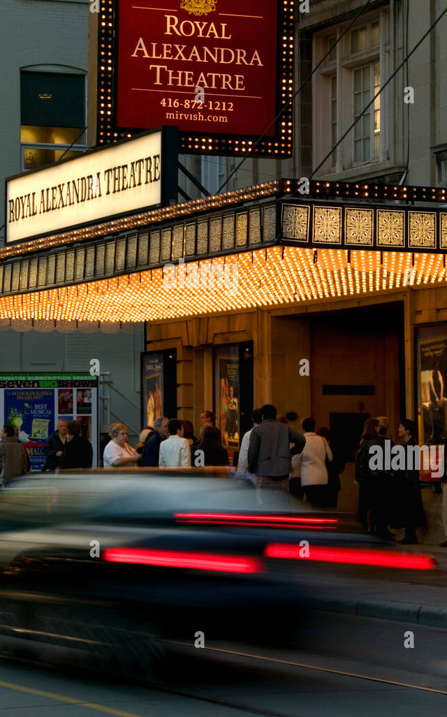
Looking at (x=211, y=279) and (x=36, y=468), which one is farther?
(x=36, y=468)

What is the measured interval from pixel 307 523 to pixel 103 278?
11.4m

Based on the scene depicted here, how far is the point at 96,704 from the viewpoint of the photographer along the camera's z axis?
940 cm

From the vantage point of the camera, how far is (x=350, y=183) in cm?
1694

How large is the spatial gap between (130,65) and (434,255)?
5.68 m

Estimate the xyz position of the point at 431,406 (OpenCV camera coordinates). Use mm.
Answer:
(2957, 684, 21176)

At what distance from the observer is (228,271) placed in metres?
19.3

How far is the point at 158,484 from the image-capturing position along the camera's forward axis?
10.1 m

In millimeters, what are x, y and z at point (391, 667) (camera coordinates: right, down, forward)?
(1302, 2397, 11599)

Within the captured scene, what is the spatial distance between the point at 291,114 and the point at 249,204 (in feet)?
17.0

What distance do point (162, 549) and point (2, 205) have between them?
989 inches

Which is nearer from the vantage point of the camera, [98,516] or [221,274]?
[98,516]

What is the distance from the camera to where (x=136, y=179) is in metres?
20.1

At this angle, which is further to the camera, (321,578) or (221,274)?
(221,274)

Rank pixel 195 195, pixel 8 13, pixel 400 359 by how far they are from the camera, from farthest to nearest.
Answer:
pixel 8 13, pixel 195 195, pixel 400 359

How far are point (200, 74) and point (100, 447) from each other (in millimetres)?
12372

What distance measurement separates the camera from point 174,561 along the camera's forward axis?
958 cm

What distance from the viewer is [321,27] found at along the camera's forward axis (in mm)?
24533

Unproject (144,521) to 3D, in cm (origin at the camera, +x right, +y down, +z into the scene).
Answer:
(-53, 108, 986)

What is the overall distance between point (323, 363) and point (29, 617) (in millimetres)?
14841

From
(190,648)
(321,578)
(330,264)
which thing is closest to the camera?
(321,578)

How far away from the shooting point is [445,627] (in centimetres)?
1408

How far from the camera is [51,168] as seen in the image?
22691mm
